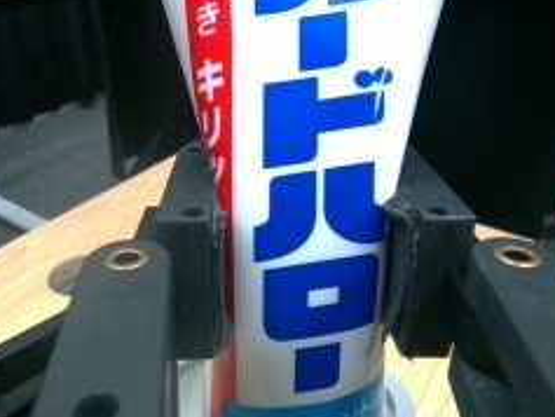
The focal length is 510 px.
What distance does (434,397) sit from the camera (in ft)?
1.001

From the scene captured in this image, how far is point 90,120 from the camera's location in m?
2.364

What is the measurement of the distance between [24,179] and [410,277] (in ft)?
6.614

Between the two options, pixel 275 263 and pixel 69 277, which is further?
pixel 69 277

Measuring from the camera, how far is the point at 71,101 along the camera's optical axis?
2.484 meters

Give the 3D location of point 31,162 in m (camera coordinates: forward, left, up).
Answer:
(1.964, 0.972, 0.181)

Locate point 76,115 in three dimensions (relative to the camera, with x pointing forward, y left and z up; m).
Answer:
(2.414, 0.978, 0.449)

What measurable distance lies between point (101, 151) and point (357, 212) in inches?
84.65

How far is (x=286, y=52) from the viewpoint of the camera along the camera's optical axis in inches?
3.07

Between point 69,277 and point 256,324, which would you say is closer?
point 256,324

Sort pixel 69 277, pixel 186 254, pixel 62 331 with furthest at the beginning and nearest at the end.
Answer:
pixel 69 277 → pixel 186 254 → pixel 62 331

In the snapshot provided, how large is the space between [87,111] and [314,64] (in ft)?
8.525

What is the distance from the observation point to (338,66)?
0.079 meters

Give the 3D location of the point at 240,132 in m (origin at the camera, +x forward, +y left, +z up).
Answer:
(0.082, 0.006, 0.012)

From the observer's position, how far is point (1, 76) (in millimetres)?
2111

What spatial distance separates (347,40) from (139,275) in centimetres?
4.7

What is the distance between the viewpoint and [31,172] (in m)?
1.901

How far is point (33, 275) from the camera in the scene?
38.6 centimetres

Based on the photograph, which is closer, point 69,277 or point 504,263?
point 504,263

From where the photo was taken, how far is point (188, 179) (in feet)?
0.300

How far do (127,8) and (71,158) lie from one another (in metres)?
0.954

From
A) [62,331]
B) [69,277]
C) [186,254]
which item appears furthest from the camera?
[69,277]

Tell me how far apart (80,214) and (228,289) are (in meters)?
0.411
